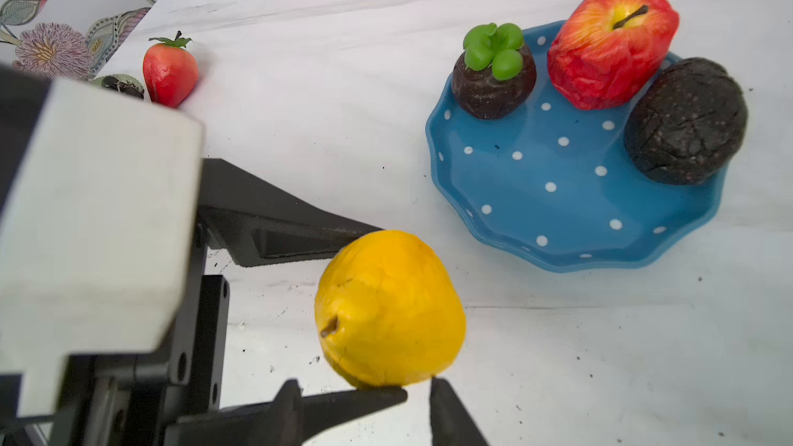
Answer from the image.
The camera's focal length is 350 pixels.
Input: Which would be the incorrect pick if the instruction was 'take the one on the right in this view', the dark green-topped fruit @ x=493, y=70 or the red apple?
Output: the dark green-topped fruit
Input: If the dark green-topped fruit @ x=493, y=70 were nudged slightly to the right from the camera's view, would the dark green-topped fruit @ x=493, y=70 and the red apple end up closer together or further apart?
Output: closer together
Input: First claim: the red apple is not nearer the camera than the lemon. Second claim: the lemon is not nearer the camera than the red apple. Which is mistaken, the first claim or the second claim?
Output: the second claim
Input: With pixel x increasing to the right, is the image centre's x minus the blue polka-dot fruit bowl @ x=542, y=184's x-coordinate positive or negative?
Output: negative
